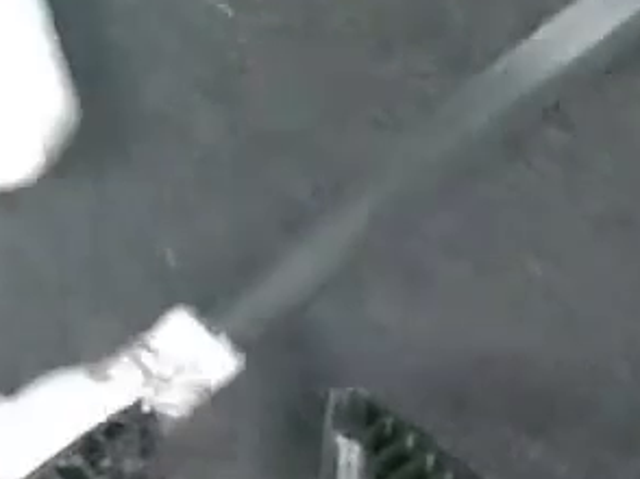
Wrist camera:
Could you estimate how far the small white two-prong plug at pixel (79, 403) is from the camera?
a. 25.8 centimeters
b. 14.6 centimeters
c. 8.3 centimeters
b
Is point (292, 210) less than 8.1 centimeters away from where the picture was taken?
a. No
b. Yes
a
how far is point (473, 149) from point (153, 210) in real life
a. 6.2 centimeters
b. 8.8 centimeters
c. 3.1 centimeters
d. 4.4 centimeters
d
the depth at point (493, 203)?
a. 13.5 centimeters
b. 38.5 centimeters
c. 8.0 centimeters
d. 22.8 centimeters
a
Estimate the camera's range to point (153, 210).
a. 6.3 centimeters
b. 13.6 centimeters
b
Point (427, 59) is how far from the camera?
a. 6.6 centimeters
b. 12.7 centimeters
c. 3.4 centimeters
b
